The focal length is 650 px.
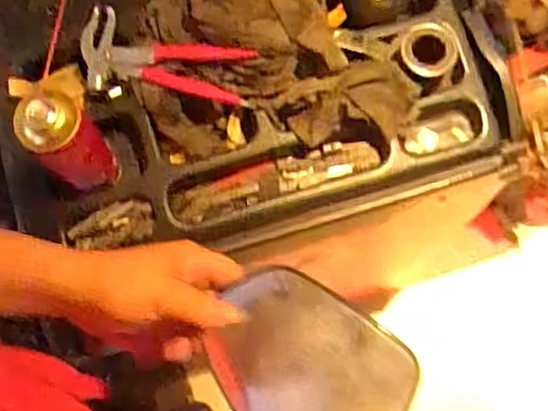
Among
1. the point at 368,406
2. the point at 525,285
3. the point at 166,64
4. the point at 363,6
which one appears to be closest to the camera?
the point at 368,406

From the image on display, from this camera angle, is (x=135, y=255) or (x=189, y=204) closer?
(x=135, y=255)

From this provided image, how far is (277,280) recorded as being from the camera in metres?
0.463

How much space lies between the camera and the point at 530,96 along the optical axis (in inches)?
38.29

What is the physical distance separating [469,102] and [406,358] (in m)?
0.449

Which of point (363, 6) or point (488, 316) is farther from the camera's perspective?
point (488, 316)

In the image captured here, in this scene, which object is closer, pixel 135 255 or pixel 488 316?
pixel 135 255

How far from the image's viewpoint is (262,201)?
75.4 centimetres

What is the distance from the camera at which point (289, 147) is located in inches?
30.01

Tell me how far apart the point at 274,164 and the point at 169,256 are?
0.318 m

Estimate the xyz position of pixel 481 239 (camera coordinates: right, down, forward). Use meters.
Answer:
(0.491, 0.080, 1.538)

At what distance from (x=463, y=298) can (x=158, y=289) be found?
1635mm

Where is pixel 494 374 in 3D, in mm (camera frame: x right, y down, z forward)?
(641, 491, 1878)

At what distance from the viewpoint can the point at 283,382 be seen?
461 millimetres

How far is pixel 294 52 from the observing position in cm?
70.7

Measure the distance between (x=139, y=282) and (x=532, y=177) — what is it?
54.33 inches

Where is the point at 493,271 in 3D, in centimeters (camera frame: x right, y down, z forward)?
(64.8, 19.7, 192.3)

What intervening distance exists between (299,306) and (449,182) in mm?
403

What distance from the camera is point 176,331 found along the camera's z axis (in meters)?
0.485

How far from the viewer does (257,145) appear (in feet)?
2.506

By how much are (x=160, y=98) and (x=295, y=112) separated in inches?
6.13

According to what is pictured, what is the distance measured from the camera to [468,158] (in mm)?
790

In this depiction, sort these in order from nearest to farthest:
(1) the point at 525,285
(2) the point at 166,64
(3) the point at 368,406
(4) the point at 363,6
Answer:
(3) the point at 368,406, (2) the point at 166,64, (4) the point at 363,6, (1) the point at 525,285
